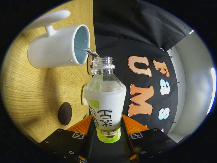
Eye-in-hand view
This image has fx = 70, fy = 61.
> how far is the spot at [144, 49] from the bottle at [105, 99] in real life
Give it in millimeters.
Roughly 1116 mm
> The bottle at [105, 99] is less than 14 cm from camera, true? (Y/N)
Y
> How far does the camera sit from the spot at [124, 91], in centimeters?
Roughly 8.6 cm
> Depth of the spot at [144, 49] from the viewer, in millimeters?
Roughly 890 mm
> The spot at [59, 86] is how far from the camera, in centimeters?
Roughly 20.5 cm
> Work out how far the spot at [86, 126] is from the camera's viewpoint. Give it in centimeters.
Roughly 9.2 cm
